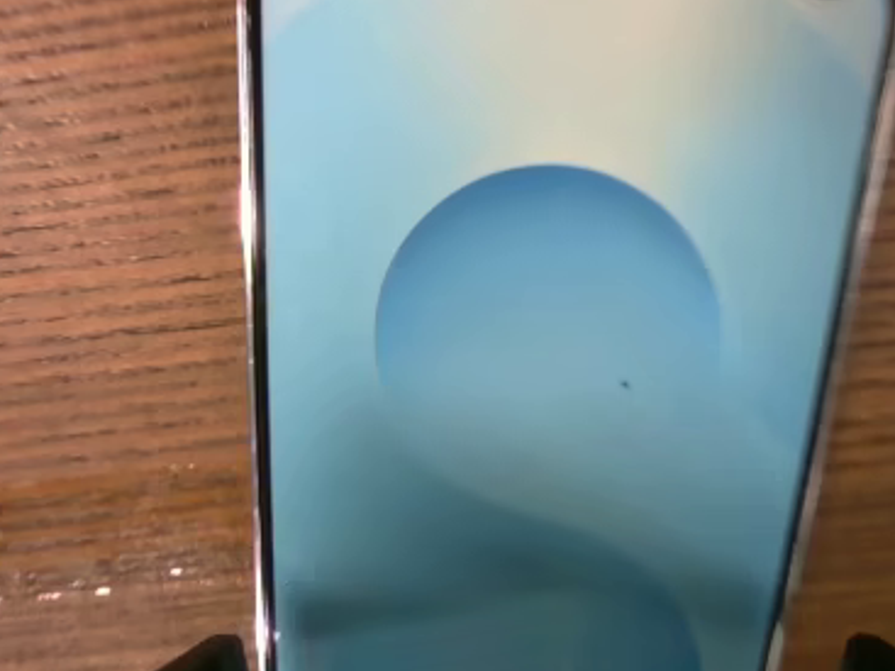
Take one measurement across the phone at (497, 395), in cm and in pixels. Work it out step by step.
Physical span ≈ 7.4 cm
Edge pixels: (254, 395), (825, 395)
Span in the image = 825 - 254 = 571 px
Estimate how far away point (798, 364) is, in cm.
10.2
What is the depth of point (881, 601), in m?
0.117
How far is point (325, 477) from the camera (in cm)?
10.1
